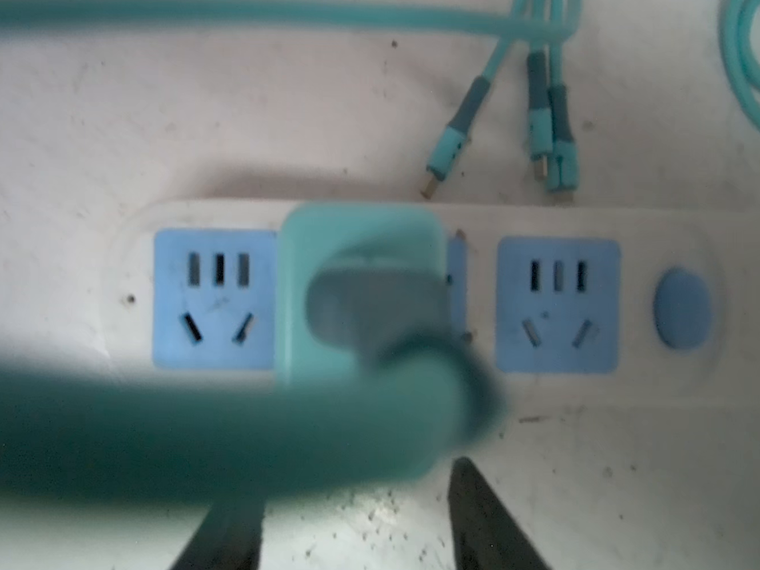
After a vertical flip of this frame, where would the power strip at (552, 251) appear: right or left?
right

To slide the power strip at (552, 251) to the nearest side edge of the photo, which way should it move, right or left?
right

